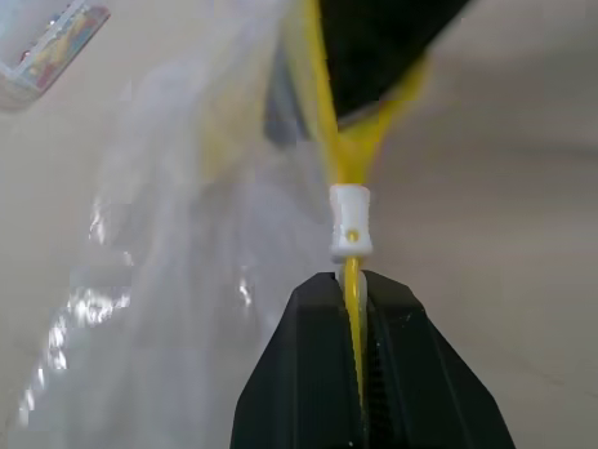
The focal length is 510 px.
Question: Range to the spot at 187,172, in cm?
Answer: It's about 19.8 cm away.

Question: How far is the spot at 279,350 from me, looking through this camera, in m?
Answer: The depth is 0.073 m.

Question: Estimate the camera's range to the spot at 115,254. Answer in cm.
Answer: The spot at 115,254 sits about 19.7 cm away.

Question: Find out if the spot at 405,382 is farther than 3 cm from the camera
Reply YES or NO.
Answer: YES

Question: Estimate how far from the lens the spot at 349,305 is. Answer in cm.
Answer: Depth: 8.2 cm.

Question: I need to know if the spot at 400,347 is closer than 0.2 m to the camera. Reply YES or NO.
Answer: YES

